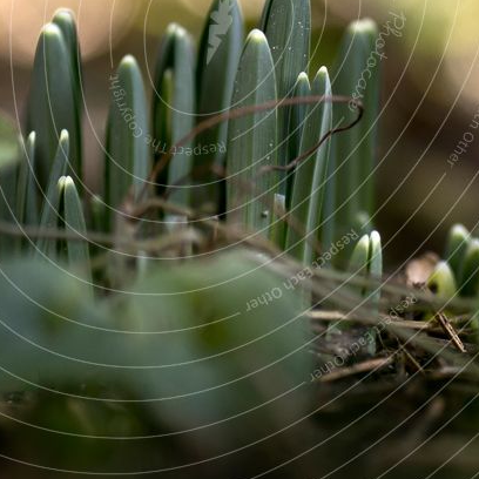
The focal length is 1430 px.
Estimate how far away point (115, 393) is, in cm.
27.1
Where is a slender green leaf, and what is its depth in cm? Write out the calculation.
Pixel: (356, 130)
Opposite edges: (344, 264), (363, 20)
Apparent size = sqrt((363 - 344)^2 + (264 - 20)^2) = 245 px
True size: about 5.2 cm
Distance = focal length * true size / apparent size = 1430 * 5.2 / 245 = 30.4 cm
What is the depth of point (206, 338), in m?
0.267
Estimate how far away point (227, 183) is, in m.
0.293
